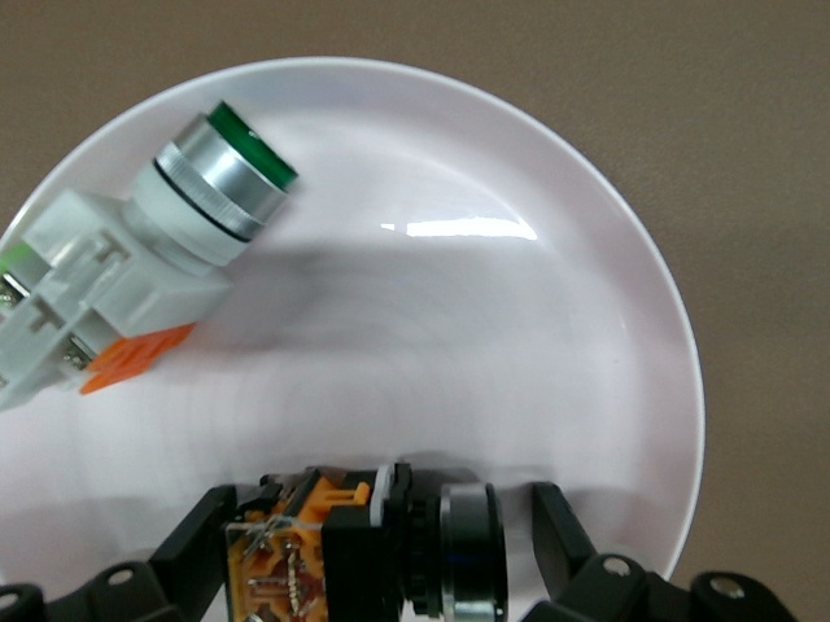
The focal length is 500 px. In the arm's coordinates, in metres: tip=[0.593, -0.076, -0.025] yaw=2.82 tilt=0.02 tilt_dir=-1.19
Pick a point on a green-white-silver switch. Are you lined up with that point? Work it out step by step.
Green-white-silver switch: at (156, 271)
Where the gripper would land: (384, 495)
Offset right in the image ≈ -0.044 m
Offset up in the image ≈ 0.074 m
Image right, in the arm's axes = (cos(yaw), sin(yaw)) = (cos(2.82), sin(2.82)) = (-0.949, 0.316)
Image up, in the arm's axes = (-sin(yaw), cos(yaw)) = (-0.316, -0.949)
Move = offset right · image right + offset up · image up = -0.044 · (-0.949, 0.316) + 0.074 · (-0.316, -0.949) = (0.018, -0.084) m
Target = tip + move = (0.593, -0.076) + (0.018, -0.084) = (0.611, -0.160) m
Length of the move = √(0.018² + (-0.084)²) = 0.086 m
Lined up (within 0.02 m)? 0.086 ≥ 0.02, so no
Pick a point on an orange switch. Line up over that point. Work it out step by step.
Orange switch: at (376, 552)
Where the gripper would land: (384, 495)
Offset right in the image ≈ 0.002 m
Offset up in the image ≈ 0.008 m, ignoring height (the point only appears below the landing spot because of the viewpoint)
Image right, in the arm's axes = (cos(yaw), sin(yaw)) = (cos(2.82), sin(2.82)) = (-0.949, 0.316)
Image up, in the arm's axes = (-sin(yaw), cos(yaw)) = (-0.316, -0.949)
Move = offset right · image right + offset up · image up = 0.002 · (-0.949, 0.316) + 0.008 · (-0.316, -0.949) = (-0.004, -0.007) m
Target = tip + move = (0.593, -0.076) + (-0.004, -0.007) = (0.589, -0.083) m
Length of the move = √((-0.004)² + (-0.007)²) = 0.008 m
Lined up already (within 0.02 m)? 0.008 < 0.02, so yes
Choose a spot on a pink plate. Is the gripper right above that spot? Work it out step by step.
Pink plate: at (519, 324)
Where the gripper would land: (384, 495)
Offset right in the image ≈ 0.039 m
Offset up in the image ≈ 0.058 m
Image right, in the arm's axes = (cos(yaw), sin(yaw)) = (cos(2.82), sin(2.82)) = (-0.949, 0.316)
Image up, in the arm's axes = (-sin(yaw), cos(yaw)) = (-0.316, -0.949)
Move = offset right · image right + offset up · image up = 0.039 · (-0.949, 0.316) + 0.058 · (-0.316, -0.949) = (-0.055, -0.043) m
Target = tip + move = (0.593, -0.076) + (-0.055, -0.043) = (0.538, -0.119) m
Length of the move = √((-0.055)² + (-0.043)²) = 0.070 m
Lined up (within 0.02 m)? 0.070 ≥ 0.02, so no
